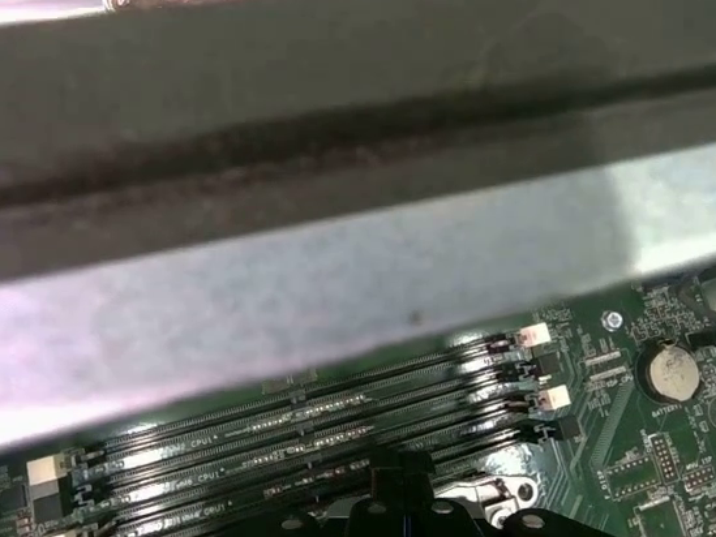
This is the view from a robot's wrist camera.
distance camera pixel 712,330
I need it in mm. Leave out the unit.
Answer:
185
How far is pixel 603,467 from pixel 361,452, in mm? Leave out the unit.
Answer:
87
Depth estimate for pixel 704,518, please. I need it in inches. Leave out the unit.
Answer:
7.1
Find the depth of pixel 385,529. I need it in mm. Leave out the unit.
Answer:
98
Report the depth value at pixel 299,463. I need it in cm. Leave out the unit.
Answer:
16.5
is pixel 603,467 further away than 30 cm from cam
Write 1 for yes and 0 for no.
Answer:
0
